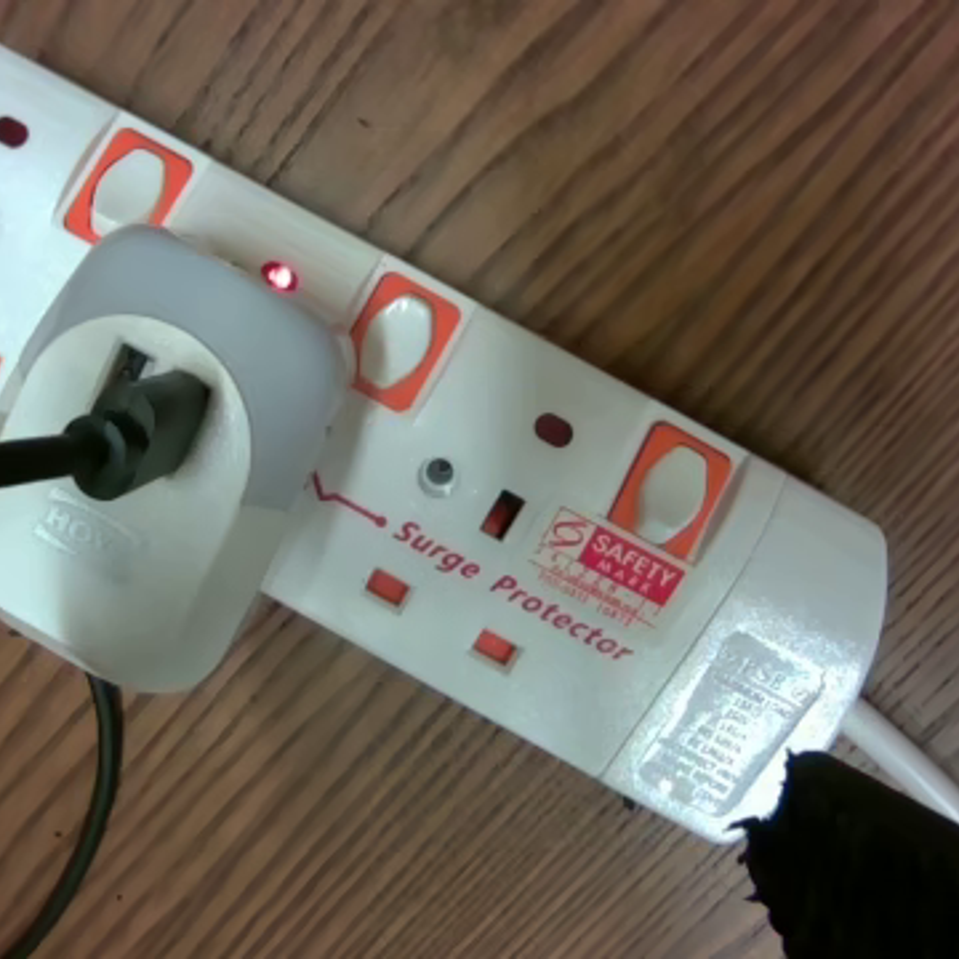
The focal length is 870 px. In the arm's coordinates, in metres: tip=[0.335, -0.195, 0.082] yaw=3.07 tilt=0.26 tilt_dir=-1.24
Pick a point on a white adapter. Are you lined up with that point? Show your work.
White adapter: at (81, 576)
Going straight down, the gripper lands at: (398, 600)
Offset right in the picture: about -0.045 m
Offset up in the picture: about 0.012 m
Picture right, in the arm's axes = (cos(yaw), sin(yaw)) = (cos(3.07), sin(3.07)) = (-0.997, 0.072)
Picture up, in the arm's axes = (-sin(yaw), cos(yaw)) = (-0.072, -0.997)
Move = offset right * picture right + offset up * picture up = -0.045 * (-0.997, 0.072) + 0.012 * (-0.072, -0.997) = (0.044, -0.015) m
New position = tip + move = (0.335, -0.195) + (0.044, -0.015) = (0.379, -0.210) m
Length of the move = sqrt(0.044^2 + (-0.015)^2) = 0.046 m
Lined up (within 0.02 m)? 0.046 >= 0.02, so no
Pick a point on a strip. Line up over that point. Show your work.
Strip: at (584, 534)
Going straight down, the gripper lands at: (398, 600)
Offset right in the picture: about 0.033 m
Offset up in the picture: about 0.013 m
Picture right, in the arm's axes = (cos(yaw), sin(yaw)) = (cos(3.07), sin(3.07)) = (-0.997, 0.072)
Picture up, in the arm's axes = (-sin(yaw), cos(yaw)) = (-0.072, -0.997)
Move = offset right * picture right + offset up * picture up = 0.033 * (-0.997, 0.072) + 0.013 * (-0.072, -0.997) = (-0.034, -0.011) m
New position = tip + move = (0.335, -0.195) + (-0.034, -0.011) = (0.301, -0.206) m
Length of the move = sqrt((-0.034)^2 + (-0.011)^2) = 0.036 m
Lined up already (within 0.02 m)? 0.036 >= 0.02, so no
